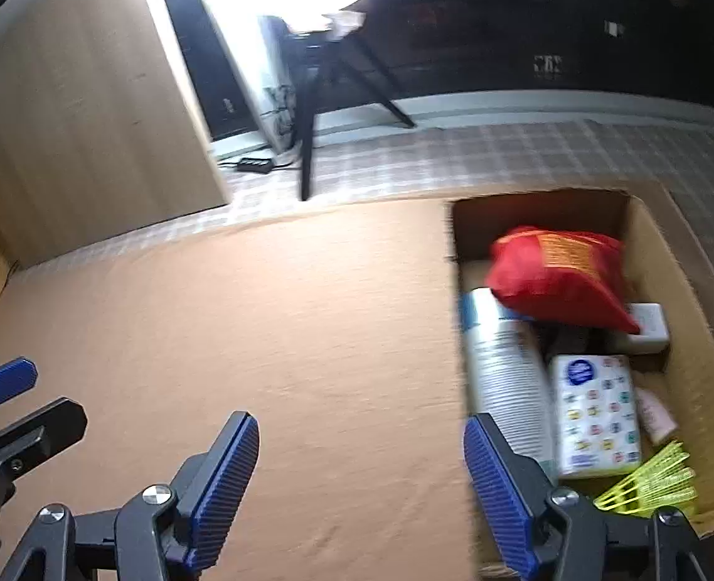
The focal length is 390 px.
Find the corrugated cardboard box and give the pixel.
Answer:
(696, 323)

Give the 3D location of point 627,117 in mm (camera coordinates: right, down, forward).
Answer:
(404, -270, 437)

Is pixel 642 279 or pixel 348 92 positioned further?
pixel 348 92

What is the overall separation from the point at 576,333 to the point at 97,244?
2.135 feet

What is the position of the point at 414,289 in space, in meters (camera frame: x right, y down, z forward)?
(0.048, -0.001, 0.323)

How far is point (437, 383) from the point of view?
0.27m

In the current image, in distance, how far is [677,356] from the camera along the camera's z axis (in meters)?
0.20

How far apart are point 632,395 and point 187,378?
13.71 inches

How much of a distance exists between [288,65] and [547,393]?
0.47 meters

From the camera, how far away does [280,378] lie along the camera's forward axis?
299 millimetres

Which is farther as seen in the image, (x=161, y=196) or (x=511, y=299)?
(x=161, y=196)

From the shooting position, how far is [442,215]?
0.37 meters

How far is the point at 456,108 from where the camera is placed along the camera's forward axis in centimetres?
48.8

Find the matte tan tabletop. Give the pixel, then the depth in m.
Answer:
[295, 335], 0.322 m

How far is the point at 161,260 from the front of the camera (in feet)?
1.44

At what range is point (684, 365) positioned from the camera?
19.2cm

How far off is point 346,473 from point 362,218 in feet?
0.81

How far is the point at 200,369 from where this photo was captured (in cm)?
32.3

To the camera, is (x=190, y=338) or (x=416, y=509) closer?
(x=416, y=509)
